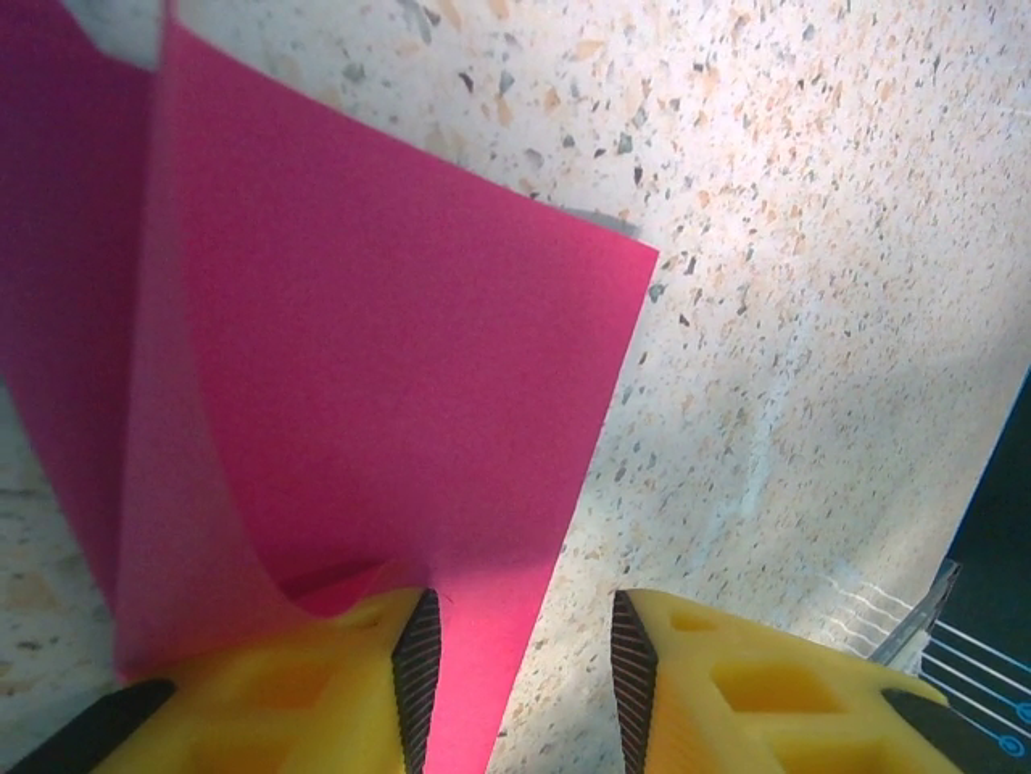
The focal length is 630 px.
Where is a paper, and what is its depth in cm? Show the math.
Position in the image: (380, 342)
Opposite edges: (167, 660), (347, 120)
Apparent size = √((347 - 167)² + (660 - 120)²) = 569 px
Real size ≈ 5.9 cm
Depth = focal length × real size / apparent size = 630 × 5.9 / 569 = 6.5 cm
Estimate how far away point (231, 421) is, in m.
0.063
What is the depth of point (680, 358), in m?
0.119
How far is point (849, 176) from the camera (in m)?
0.141
